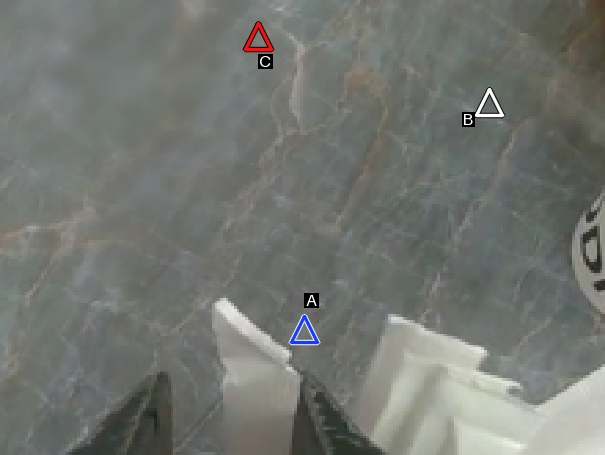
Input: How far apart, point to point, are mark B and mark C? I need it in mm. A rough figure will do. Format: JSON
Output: {"estimate_mm": 105}
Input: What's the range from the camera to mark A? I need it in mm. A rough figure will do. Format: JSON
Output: {"estimate_mm": 330}
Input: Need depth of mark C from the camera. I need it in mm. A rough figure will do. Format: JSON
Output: {"estimate_mm": 362}
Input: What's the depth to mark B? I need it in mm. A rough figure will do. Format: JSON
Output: {"estimate_mm": 367}
